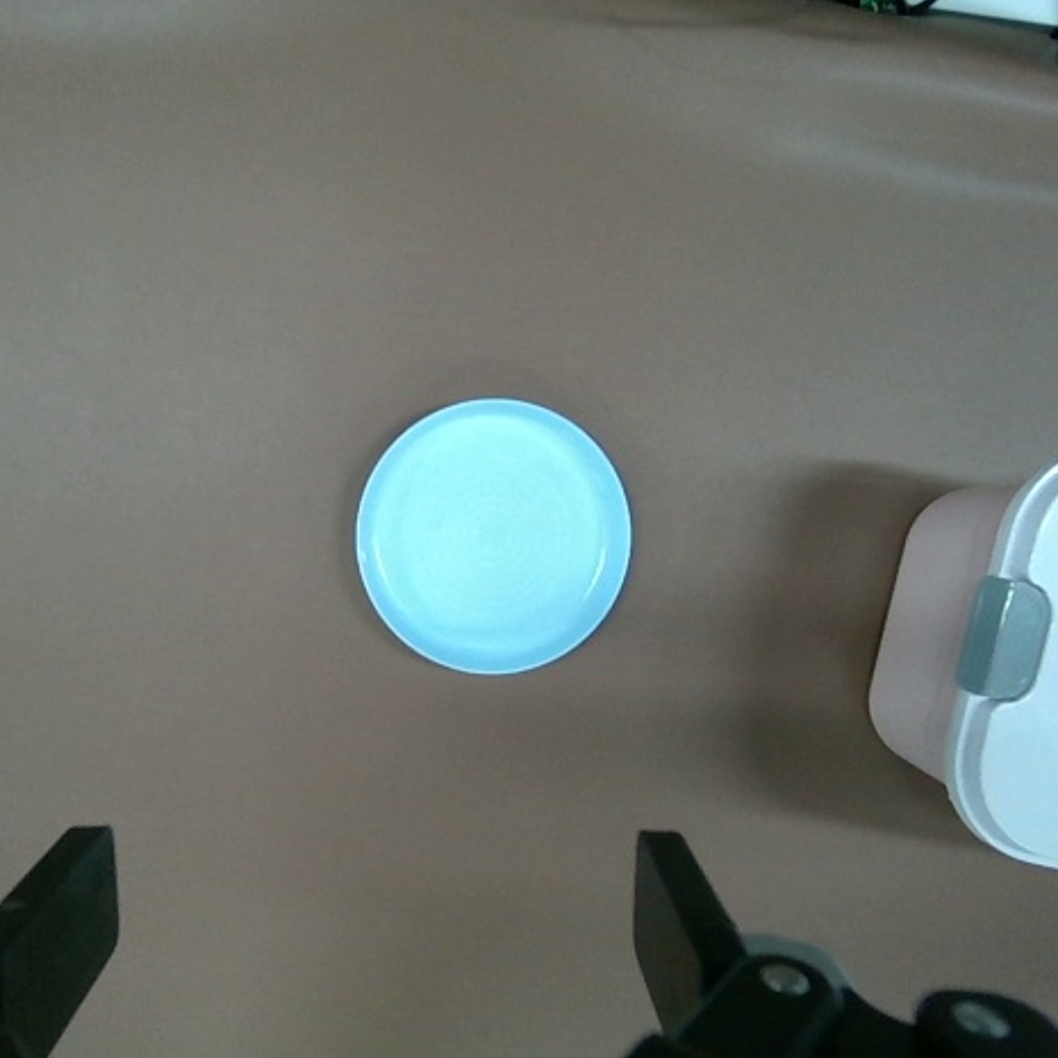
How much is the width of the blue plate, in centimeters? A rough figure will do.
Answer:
18 centimetres.
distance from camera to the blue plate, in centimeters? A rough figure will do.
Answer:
61 centimetres.
